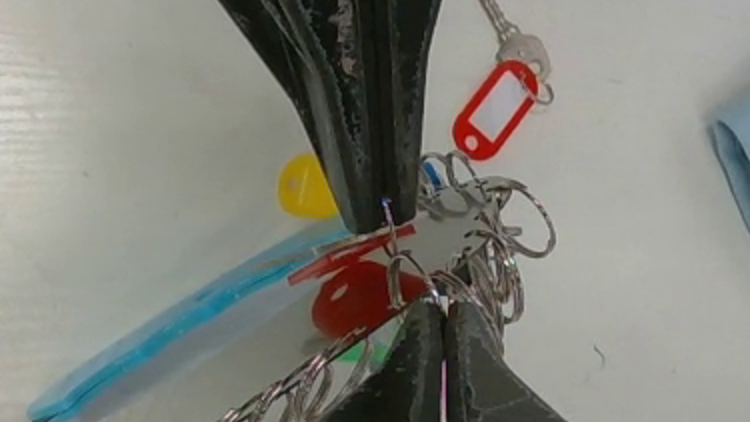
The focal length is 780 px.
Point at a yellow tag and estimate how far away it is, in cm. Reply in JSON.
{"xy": [303, 185], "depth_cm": 28.1}
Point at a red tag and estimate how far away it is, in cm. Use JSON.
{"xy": [503, 101], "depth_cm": 32.1}
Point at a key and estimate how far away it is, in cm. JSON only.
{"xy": [525, 47], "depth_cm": 32.9}
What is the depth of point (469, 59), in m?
0.32
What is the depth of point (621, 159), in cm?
34.7
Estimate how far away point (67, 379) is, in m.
0.24
